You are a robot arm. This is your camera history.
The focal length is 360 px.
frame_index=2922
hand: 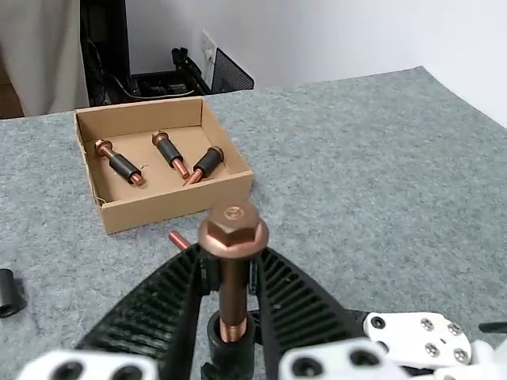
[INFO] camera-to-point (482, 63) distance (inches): 22.0
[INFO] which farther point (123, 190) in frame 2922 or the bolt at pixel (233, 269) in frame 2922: point (123, 190) in frame 2922
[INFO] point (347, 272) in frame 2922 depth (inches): 14.0
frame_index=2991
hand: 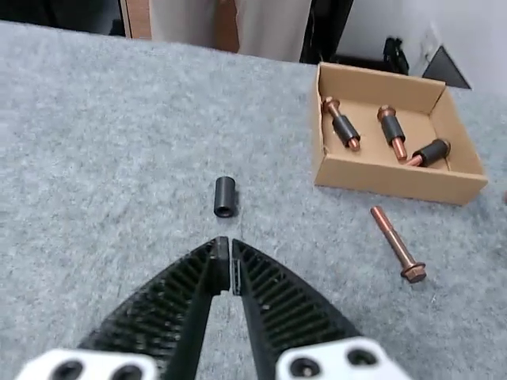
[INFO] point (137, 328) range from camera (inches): 3.5
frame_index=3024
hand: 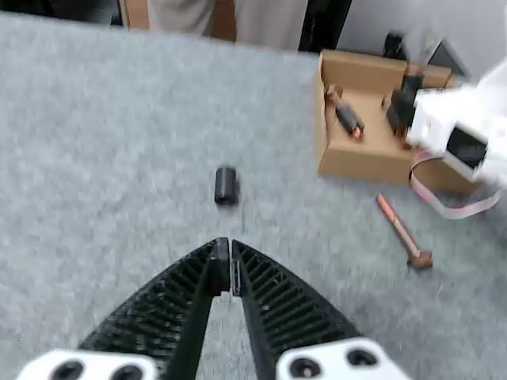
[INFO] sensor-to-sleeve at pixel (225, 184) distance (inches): 12.0
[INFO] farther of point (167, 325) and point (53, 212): point (53, 212)
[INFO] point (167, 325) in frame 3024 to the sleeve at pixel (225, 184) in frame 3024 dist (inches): 8.6
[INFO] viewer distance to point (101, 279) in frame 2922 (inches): 12.3
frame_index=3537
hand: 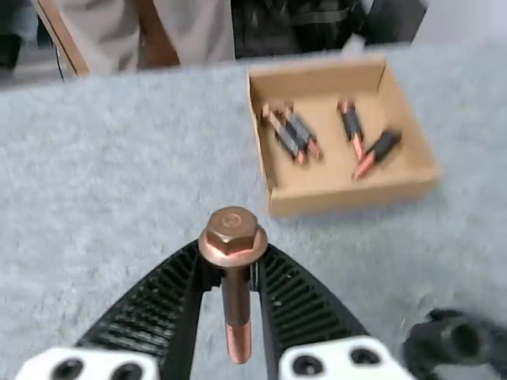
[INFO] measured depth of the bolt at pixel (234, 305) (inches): 5.1
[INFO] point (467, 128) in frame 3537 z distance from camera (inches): 15.2
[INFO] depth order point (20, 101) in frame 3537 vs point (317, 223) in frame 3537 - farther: point (20, 101) in frame 3537
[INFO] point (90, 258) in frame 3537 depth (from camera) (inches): 13.3
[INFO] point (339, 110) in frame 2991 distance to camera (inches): 16.7
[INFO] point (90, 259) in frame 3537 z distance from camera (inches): 13.3
